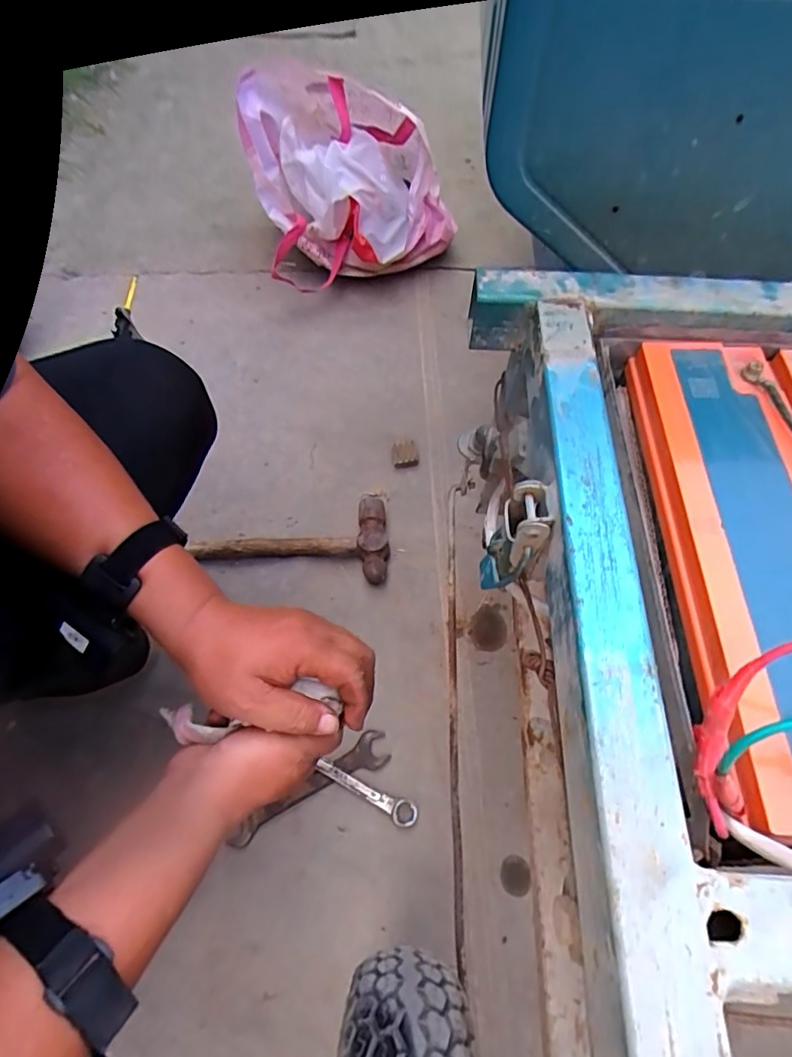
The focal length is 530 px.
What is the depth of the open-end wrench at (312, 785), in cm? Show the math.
Edge pixels: (231, 847), (385, 733)
Actual size parallel to the image plane ≈ 22.0 cm
Apparent size = √((385 − 231)² + (847 − 733)²) = 192 px
Distance from the camera = focal length × actual size / apparent size = 530 × 22.0 / 192 = 60.7 cm
